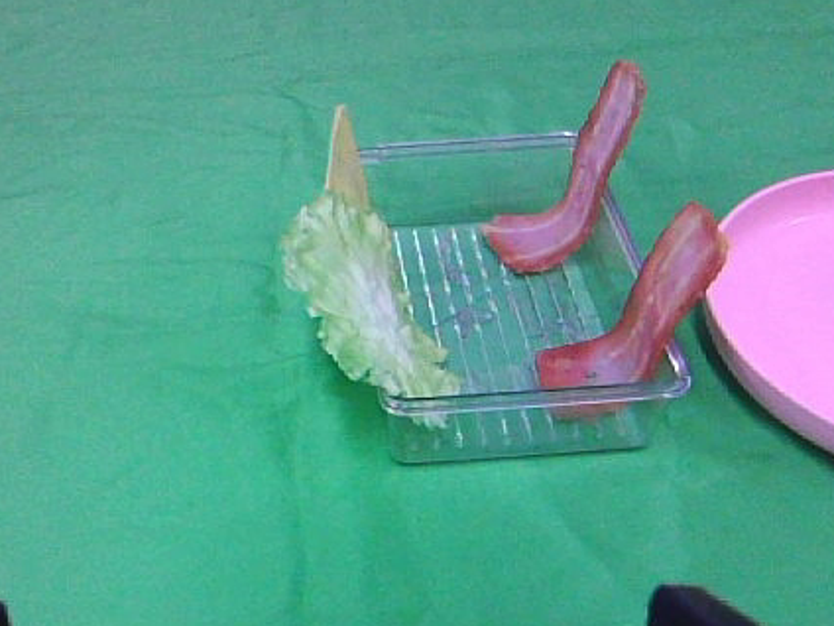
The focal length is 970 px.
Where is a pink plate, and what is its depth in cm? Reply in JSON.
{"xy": [833, 300], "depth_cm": 50.7}
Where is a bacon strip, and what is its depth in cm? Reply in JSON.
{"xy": [532, 243], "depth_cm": 53.8}
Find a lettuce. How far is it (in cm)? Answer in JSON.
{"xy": [339, 252], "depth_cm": 43.8}
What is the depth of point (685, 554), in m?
0.41
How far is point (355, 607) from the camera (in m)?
0.40
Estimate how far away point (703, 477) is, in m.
0.44
